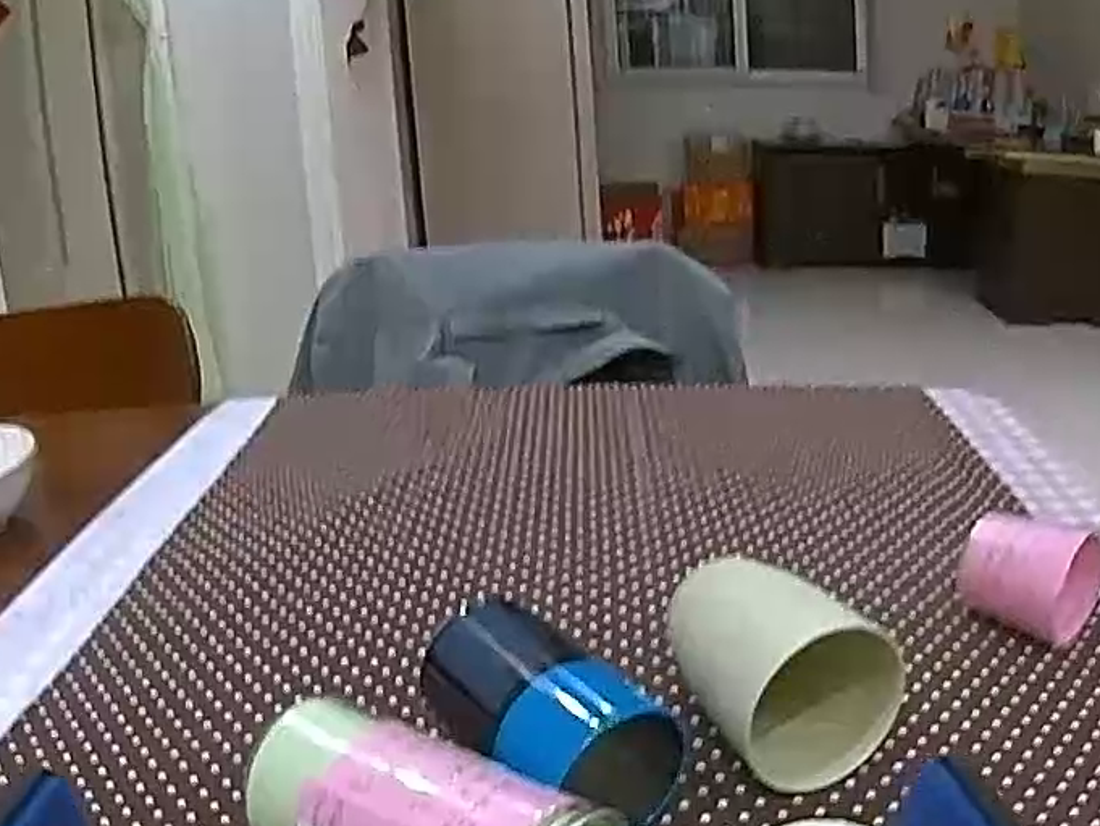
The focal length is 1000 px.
Operator: For a two-finger grasp, how wide is the pale green cup at pixel column 745, row 623?
Robot: 7.2 centimetres.
Operator: Where along the depth axis is the small pink cup at pixel column 1024, row 571, counting from the camera?
Robot: 46.6 centimetres.
Operator: How much is the distance from the blue-rimmed dark cup at pixel column 512, row 689 to the small pink cup at pixel column 1024, row 571?
Robot: 28.3 centimetres.
